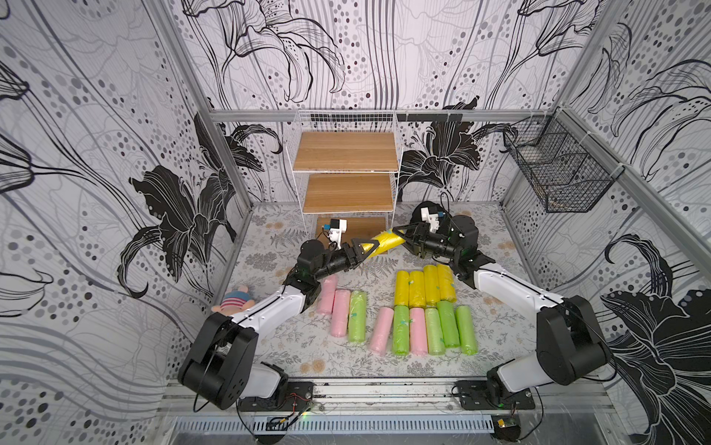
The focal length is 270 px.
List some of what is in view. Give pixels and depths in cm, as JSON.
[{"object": "metal base rail", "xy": [417, 406], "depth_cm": 74.2}]
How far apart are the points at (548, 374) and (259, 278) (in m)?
0.89
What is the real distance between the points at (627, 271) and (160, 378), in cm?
128.8
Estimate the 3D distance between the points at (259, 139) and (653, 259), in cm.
121.5
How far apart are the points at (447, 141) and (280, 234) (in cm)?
76.4
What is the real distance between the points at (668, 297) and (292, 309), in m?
0.84
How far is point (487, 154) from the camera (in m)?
1.09
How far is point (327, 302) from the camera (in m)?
0.91
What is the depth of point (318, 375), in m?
0.79
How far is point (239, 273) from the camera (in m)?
1.02
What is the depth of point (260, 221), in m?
1.18
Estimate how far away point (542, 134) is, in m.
0.98
